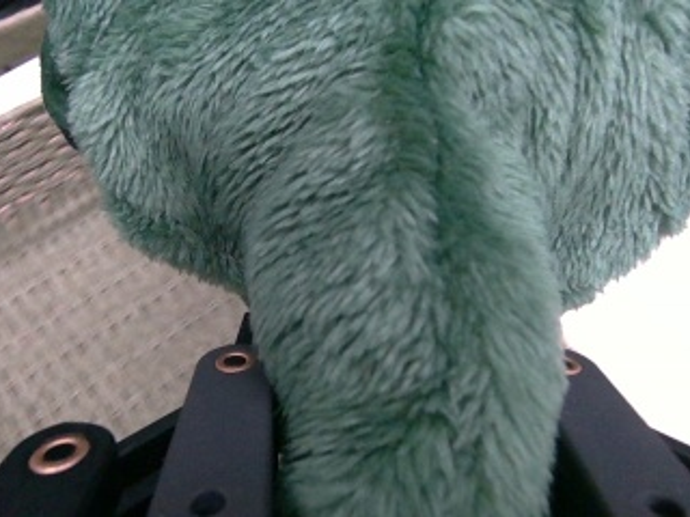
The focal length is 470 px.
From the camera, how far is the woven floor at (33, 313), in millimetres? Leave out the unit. 286
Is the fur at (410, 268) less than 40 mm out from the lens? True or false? False
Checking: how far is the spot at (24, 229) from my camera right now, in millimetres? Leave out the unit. 309
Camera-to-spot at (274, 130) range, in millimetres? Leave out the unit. 69
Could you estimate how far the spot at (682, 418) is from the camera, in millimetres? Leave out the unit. 265
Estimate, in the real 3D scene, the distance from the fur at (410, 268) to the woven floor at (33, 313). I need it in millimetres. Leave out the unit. 305
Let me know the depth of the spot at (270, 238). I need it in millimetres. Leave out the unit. 69
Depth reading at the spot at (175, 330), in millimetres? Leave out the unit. 283
